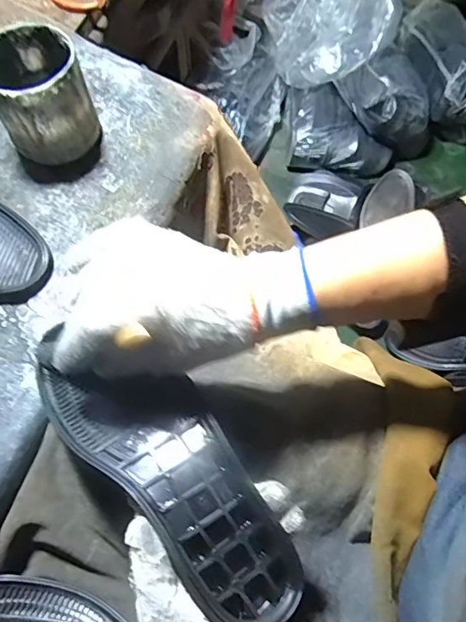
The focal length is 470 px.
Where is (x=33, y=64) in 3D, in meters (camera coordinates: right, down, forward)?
(-0.199, -0.241, 0.506)

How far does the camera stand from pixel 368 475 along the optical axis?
1.302 feet

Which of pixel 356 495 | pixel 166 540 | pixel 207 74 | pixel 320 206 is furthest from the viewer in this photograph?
pixel 207 74

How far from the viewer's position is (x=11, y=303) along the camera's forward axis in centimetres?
44.1

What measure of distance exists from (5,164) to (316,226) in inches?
25.67

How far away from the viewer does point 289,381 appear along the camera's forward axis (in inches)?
17.63

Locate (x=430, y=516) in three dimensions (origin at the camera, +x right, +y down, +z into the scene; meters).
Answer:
(0.154, 0.160, 0.347)

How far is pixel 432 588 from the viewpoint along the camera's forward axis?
0.31 metres

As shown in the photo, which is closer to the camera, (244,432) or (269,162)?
(244,432)

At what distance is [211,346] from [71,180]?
0.29 metres

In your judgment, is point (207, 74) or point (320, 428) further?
point (207, 74)

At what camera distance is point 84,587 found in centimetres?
40.0

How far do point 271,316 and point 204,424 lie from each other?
0.317 feet

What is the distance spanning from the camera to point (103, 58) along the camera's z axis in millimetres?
576

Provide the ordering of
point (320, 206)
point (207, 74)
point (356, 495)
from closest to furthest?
point (356, 495)
point (320, 206)
point (207, 74)

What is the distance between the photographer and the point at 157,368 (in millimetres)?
326

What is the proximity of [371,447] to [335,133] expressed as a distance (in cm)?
89.4

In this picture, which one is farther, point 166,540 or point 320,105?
point 320,105

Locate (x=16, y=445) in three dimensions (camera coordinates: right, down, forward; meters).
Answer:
(-0.182, 0.114, 0.388)

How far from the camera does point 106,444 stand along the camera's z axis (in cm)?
34.7

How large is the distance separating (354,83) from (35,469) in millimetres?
1071

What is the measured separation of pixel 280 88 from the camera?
1210 millimetres

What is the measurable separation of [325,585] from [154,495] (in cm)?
19.8
